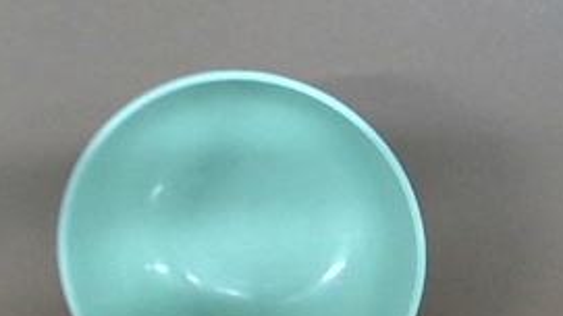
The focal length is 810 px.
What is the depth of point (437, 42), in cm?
32.7
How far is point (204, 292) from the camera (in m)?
0.346
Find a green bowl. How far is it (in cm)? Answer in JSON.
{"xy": [242, 238], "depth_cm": 34.4}
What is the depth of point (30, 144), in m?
0.348
